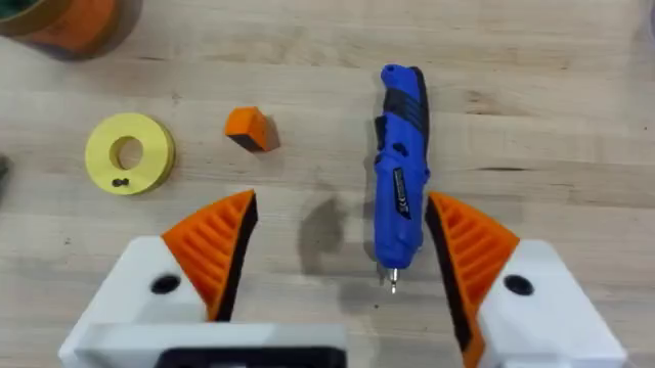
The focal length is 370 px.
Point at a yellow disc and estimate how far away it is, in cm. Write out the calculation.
Pixel: (124, 127)
Opposite edges: (85, 154), (174, 154)
Apparent size = 174 − 85 = 89 px
Actual size ≈ 9.3 cm
Depth = focal length × actual size / apparent size = 370 × 9.3 / 89 = 38.7 cm
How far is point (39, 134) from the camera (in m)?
0.41
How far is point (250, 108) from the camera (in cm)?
34.8
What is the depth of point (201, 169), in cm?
40.5
